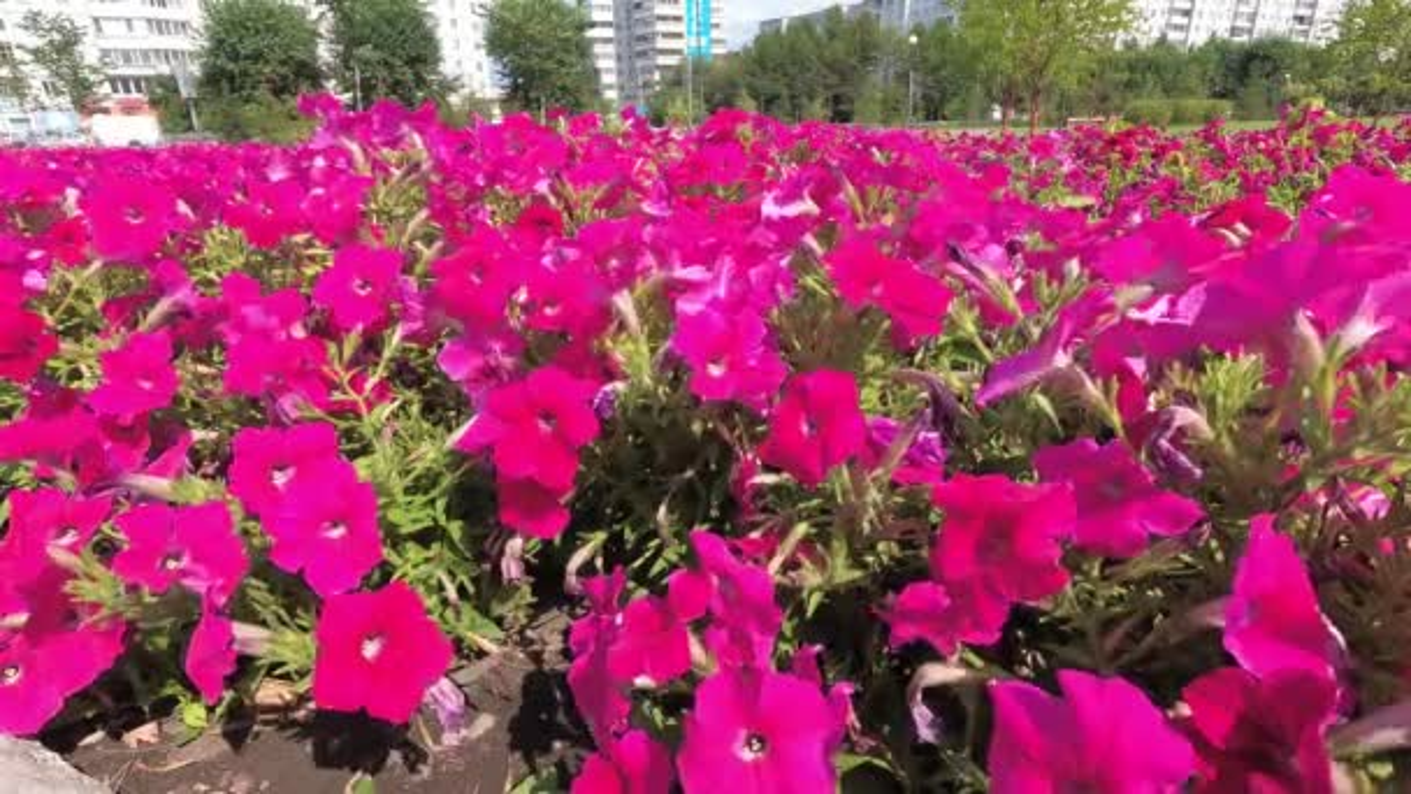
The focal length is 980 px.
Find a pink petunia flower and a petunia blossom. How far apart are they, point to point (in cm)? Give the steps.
Pink petunia flower: pixel (1277, 611), depth ≈ 41.5 cm
Petunia blossom: pixel (1115, 497), depth ≈ 42.7 cm
Difference across the image ≈ 7.9 cm
Depth difference = 42.7 - 41.5 = 1.2 cm
Distance = √(difference across the image² + depth difference²) = √(7.9² + 1.2²) = 8.0 cm
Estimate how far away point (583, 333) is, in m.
0.457
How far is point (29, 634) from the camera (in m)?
0.445
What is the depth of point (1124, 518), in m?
0.425
